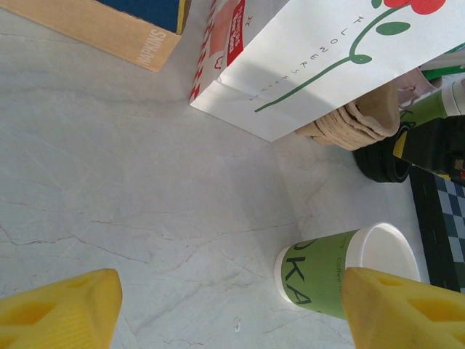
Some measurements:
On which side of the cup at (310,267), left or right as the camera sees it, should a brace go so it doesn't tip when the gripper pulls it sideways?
Left
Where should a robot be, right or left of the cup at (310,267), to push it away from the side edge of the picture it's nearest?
Right
